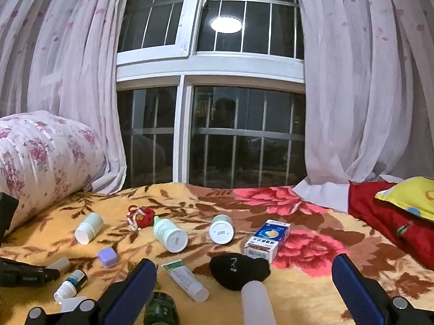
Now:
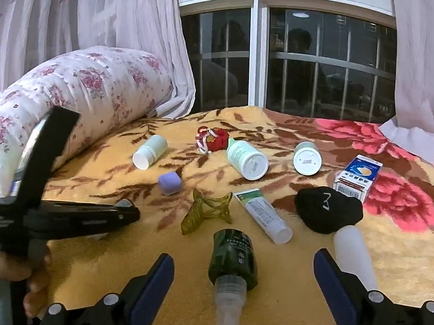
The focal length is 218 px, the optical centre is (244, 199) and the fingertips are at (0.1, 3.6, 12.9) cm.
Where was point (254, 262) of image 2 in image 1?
[177, 315]
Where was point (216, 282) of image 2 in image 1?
out of view
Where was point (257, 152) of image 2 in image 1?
[178, 229]
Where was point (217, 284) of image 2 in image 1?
out of view
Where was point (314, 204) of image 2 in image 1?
[223, 268]
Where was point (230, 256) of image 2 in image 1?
[158, 310]
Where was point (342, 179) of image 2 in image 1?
[250, 244]
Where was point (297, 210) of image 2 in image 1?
[212, 274]
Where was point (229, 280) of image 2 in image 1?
out of view
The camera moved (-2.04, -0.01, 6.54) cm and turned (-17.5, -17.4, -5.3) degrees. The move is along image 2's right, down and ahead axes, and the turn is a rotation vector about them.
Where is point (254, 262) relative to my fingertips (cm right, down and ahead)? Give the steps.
In image 1: (177, 315)
Lens distortion: too large to triangulate
Estimated depth ~ 16.3 cm
Right of the camera ~ 0.8 cm
Down from the camera ~ 4.9 cm
From the fingertips = (right, down, depth) - fingertips = (0.8, 4.9, 16.3) - (0.1, 3.6, 12.9) = (0.7, 1.3, 3.4) cm
Would closing now pinch that exact spot? no
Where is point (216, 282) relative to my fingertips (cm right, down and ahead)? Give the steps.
In image 1: out of view, so can't triangulate
Estimated depth ~ 13.8 cm
Right of the camera ~ -1.8 cm
Down from the camera ~ 5.6 cm
From the fingertips = (right, down, depth) - fingertips = (-1.8, 5.6, 13.8) - (0.1, 3.6, 12.9) = (-1.9, 2.0, 0.9) cm
Would closing now pinch that exact spot? no
